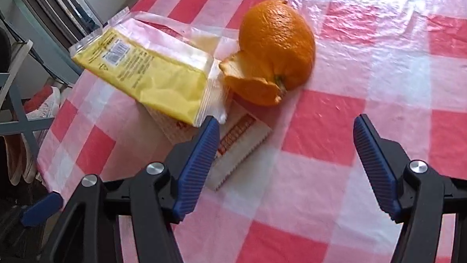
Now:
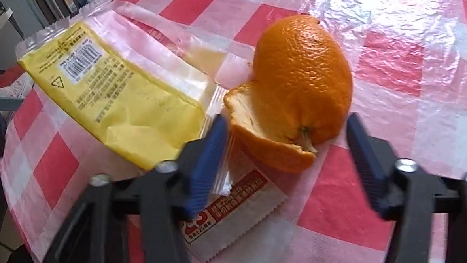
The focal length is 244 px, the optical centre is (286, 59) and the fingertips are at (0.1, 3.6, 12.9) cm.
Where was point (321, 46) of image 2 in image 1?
[283, 17]
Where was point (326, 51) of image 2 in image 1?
[287, 21]
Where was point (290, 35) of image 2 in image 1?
[261, 14]
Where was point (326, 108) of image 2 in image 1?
[291, 59]
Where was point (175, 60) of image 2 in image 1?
[183, 45]
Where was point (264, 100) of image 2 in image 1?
[248, 63]
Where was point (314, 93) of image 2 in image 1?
[280, 49]
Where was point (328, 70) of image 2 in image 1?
[289, 33]
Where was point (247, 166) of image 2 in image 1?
[241, 112]
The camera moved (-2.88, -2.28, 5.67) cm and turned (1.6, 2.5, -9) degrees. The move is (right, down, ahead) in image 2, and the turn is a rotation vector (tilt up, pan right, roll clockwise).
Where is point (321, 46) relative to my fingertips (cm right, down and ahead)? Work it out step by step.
Match in image 1: (283, 17)
Lens distortion: small
Without the rotation = (283, 17) rotated by (-1.6, -2.5, 9) degrees = (278, 23)
Parallax in x = 278 − 321 = -43 px
Pixels from centre = 278 − 286 = -8 px
Depth = (focal length × move right − pixels from centre × move ahead) ÷ parallax = (244 × (-2.88) − (-8) × 5.67) ÷ (-43) = (-702.72 − (-45.36)) ÷ (-43) = -657.36 ÷ (-43) = 15.3 cm
Right of the camera = (x − centre x) × depth ÷ focal length = (321 − 286) × 15.3 ÷ 244 = 2.2 cm
Down from the camera = (y − centre y) × depth ÷ focal length = (46 − 59) × 15.3 ÷ 244 = -0.8 cm
Offset = (right, down, depth) − fingertips = (2.2, -0.8, 15.3) − (0.1, 3.6, 12.9) = (2.1, -4.4, 2.4) cm
Between the fingers? no
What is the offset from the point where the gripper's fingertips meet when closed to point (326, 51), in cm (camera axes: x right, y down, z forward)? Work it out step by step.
Match in image 1: (287, 21)
Lens distortion: small
Without the rotation = (287, 21) rotated by (-1.6, -2.5, 9) degrees = (282, 28)
Parallax in x = 282 − 326 = -44 px
Pixels from centre = 282 − 286 = -4 px
Depth = (focal length × move right − pixels from centre × move ahead) ÷ parallax = (244 × (-2.88) − (-4) × 5.67) ÷ (-44) = (-702.72 − (-22.68)) ÷ (-44) = -680.04 ÷ (-44) = 15.5 cm
Right of the camera = (x − centre x) × depth ÷ focal length = (326 − 286) × 15.5 ÷ 244 = 2.5 cm
Down from the camera = (y − centre y) × depth ÷ focal length = (51 − 59) × 15.5 ÷ 244 = -0.5 cm
Offset = (right, down, depth) − fingertips = (2.5, -0.5, 15.5) − (0.1, 3.6, 12.9) = (2.4, -4.1, 2.6) cm
Between the fingers? no
